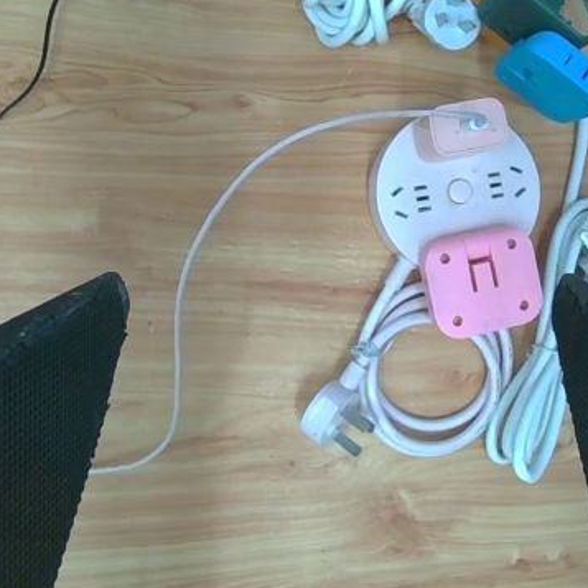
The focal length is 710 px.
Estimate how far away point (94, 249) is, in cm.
41.6
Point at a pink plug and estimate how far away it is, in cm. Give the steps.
Location: (481, 275)
Edge pixels: (428, 294), (537, 268)
Span in pixels = √((537 - 428)² + (294 - 268)²) = 112 px
Actual span ≈ 6.5 cm
Distance from the camera = focal length · actual span / span in pixels = 710 · 6.5 / 112 = 41.2 cm
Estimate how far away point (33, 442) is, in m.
0.107
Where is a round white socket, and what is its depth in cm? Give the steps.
Location: (452, 196)
Edge pixels: (372, 205), (533, 158)
Span in pixels = √((533 - 372)² + (205 - 158)²) = 168 px
Actual span ≈ 10.2 cm
Distance from the camera = focal length · actual span / span in pixels = 710 · 10.2 / 168 = 43.1 cm
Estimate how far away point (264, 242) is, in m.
0.431
